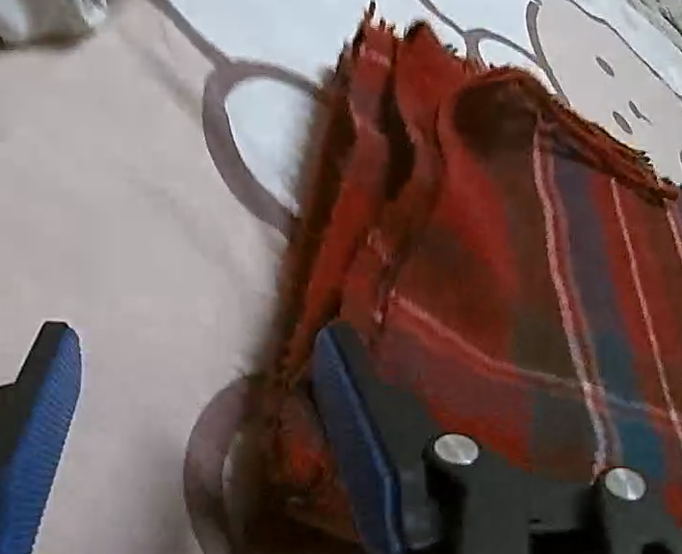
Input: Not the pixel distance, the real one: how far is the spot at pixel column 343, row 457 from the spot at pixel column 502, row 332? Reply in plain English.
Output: Approximately 101 mm.
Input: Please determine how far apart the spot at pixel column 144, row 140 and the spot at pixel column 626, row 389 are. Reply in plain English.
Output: Roughly 201 mm in a straight line.
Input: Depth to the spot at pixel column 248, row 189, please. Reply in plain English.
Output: It's about 217 mm away.
